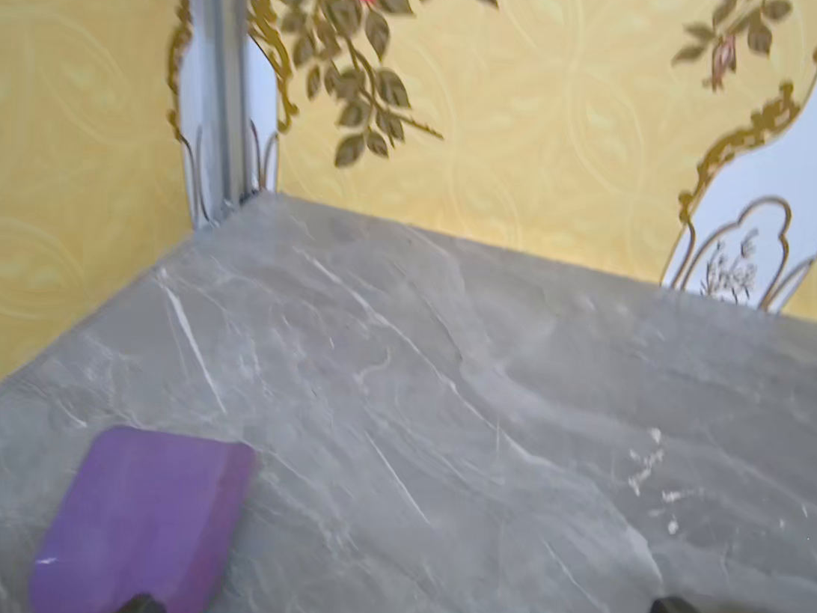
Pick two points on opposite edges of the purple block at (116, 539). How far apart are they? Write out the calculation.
True span ≈ 7.3 cm
Opposite edges: (53, 521), (225, 572)
Apparent span = √((225 - 53)² + (572 - 521)²) = 179 px
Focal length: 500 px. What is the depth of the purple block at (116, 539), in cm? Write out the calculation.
Depth = focal length × true span / apparent span = 500 × 7.3 / 179 = 20.4 cm
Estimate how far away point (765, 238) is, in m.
0.49
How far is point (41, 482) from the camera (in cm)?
23.3
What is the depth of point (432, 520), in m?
0.25
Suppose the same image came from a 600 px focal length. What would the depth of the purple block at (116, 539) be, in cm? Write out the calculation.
Depth = focal length × true span / apparent span = 600 × 7.3 / 179 = 24.5 cm
